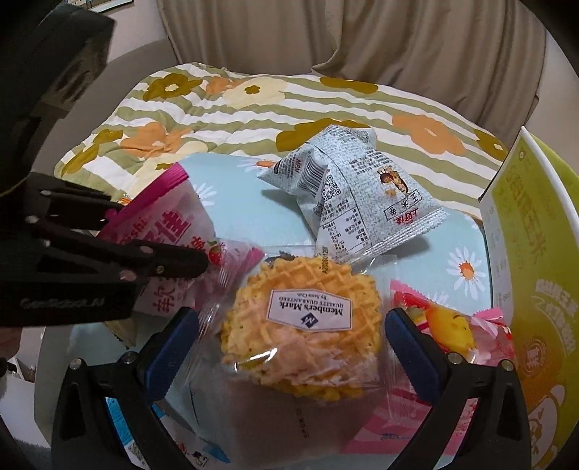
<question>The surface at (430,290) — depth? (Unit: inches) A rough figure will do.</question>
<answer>approximately 7 in</answer>
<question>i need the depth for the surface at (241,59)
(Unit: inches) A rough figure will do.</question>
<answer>approximately 41 in</answer>
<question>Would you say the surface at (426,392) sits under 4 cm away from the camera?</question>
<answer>no</answer>
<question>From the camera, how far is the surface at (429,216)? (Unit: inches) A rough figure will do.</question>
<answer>approximately 6 in</answer>
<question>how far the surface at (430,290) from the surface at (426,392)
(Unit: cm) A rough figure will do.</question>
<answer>approximately 13 cm</answer>
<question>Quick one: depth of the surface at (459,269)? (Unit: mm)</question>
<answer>approximately 178 mm</answer>
